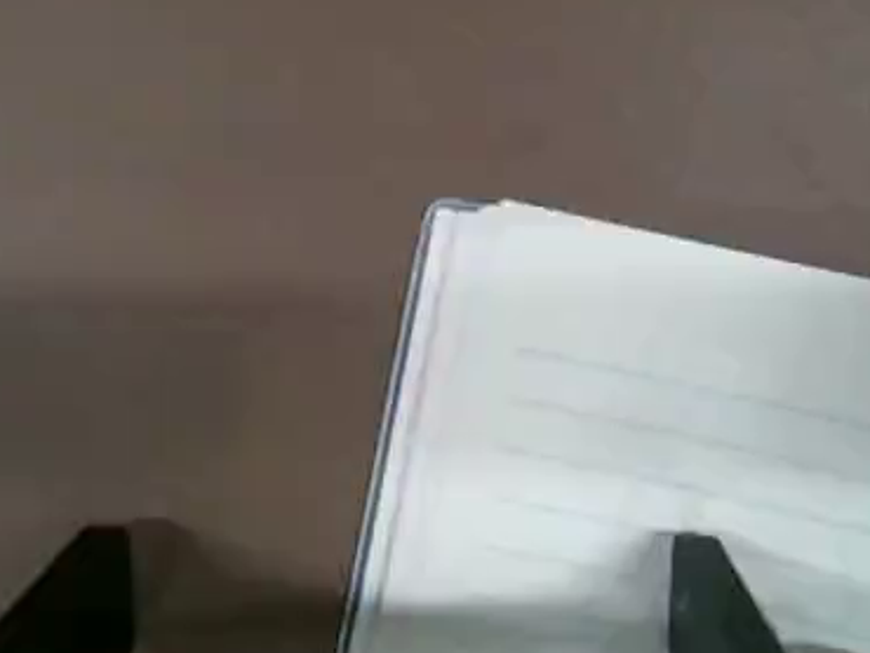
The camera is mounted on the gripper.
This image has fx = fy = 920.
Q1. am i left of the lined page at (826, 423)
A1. Yep.

